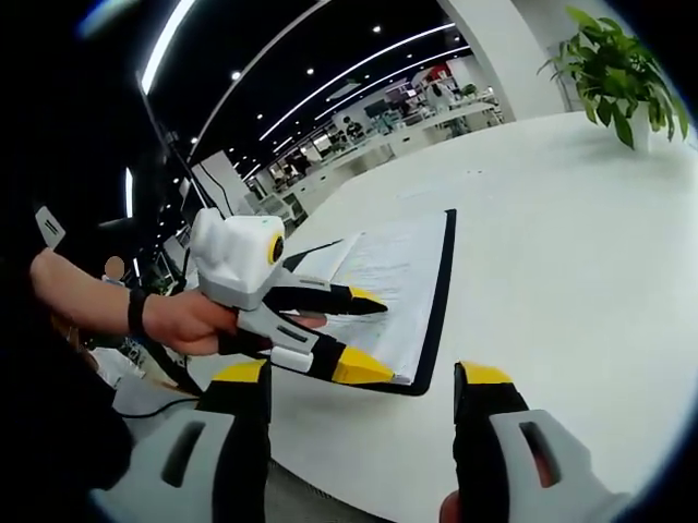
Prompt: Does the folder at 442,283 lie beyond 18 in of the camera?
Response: nope

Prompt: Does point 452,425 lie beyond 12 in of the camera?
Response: nope

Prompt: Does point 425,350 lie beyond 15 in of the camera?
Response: nope

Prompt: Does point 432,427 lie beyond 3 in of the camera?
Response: yep

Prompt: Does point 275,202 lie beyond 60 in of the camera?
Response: yep

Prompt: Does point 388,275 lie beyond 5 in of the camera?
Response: yep

